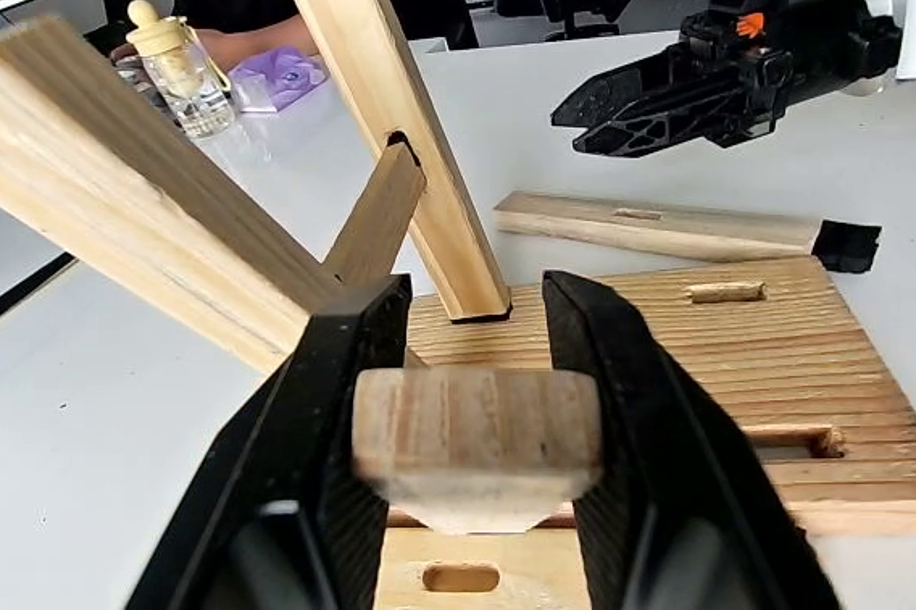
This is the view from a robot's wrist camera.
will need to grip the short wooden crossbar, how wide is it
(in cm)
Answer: It's about 3.1 centimeters across.
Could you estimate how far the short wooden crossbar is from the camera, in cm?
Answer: I'd say 6.1 centimeters.
